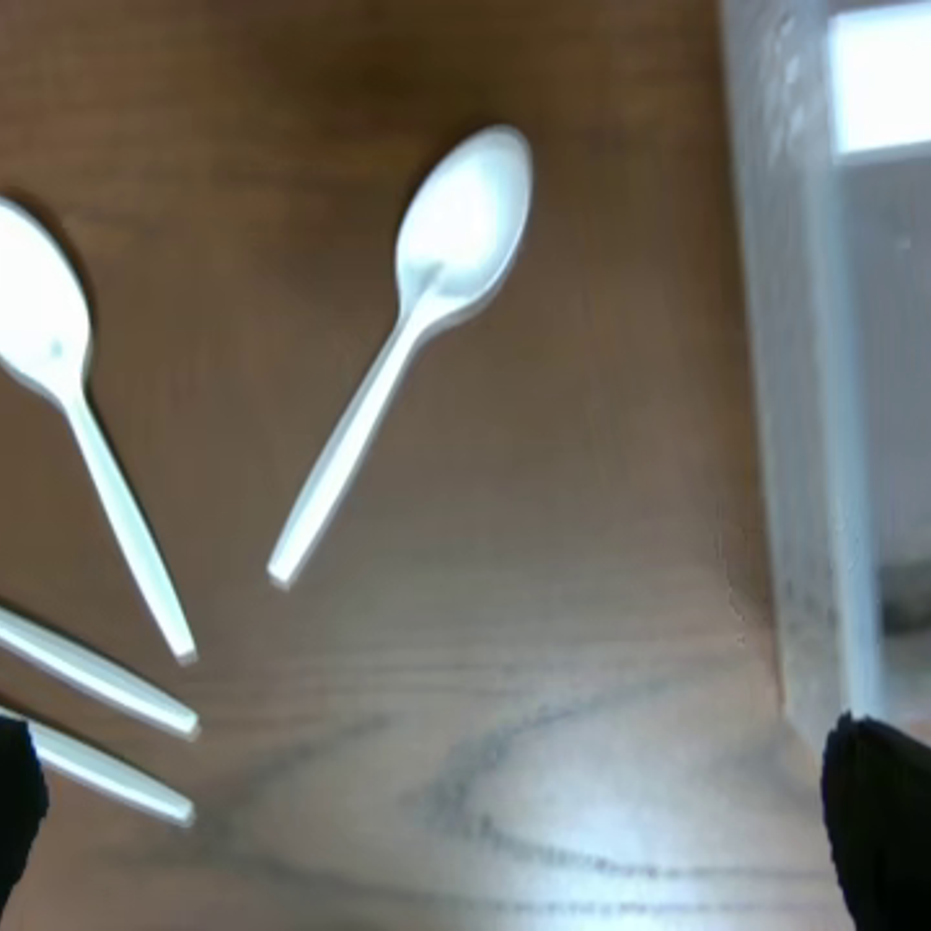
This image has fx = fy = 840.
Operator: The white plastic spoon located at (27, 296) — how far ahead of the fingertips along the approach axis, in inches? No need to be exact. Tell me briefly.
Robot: Still 8in.
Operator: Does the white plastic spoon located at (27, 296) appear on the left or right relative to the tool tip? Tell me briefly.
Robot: Left, judging by the image.
